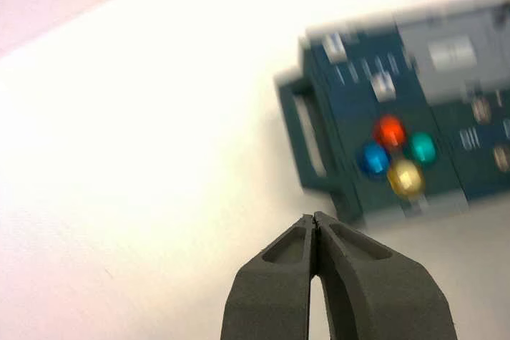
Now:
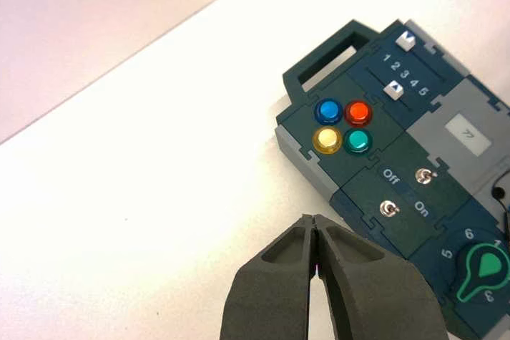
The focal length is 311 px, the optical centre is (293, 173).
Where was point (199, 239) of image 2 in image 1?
[163, 197]
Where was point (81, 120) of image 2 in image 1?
[46, 69]
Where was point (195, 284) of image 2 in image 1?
[154, 245]
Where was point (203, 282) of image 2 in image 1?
[164, 243]
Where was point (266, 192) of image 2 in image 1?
[240, 150]
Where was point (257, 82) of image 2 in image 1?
[239, 41]
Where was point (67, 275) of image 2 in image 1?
[9, 230]
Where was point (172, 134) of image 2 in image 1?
[144, 88]
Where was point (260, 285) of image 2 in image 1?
on the gripper
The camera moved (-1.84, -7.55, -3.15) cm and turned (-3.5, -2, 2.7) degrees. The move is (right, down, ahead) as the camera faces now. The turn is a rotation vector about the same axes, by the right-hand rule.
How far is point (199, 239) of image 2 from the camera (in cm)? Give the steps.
Same point in image 1: (163, 197)
Lens distortion: small
With the camera's turn undone = (163, 197) rotated by (3.5, 2, -2.7) degrees = (177, 183)
Disparity in y = 183 − 239 = -56 px
Pixels from centre = 183 − 173 = 10 px
Depth = (focal length × move down − pixels from centre × move ahead) ÷ disparity = (311 × (-7.55) − 10 × (-3.15)) ÷ (-56) = (-2348.05 − (-31.5)) ÷ (-56) = -2316.55 ÷ (-56) = 41.4 cm
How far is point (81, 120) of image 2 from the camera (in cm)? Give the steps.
Same point in image 1: (46, 69)
Lens distortion: small
With the camera's turn undone = (46, 69) rotated by (3.5, 2, -2.7) degrees = (53, 62)
Disparity in y = 62 − 120 = -58 px
Pixels from centre = 62 − 173 = -111 px
Depth = (focal length × move down − pixels from centre × move ahead) ÷ disparity = (311 × (-7.55) − (-111) × (-3.15)) ÷ (-58) = (-2348.05 − 349.65) ÷ (-58) = -2697.7 ÷ (-58) = 46.5 cm
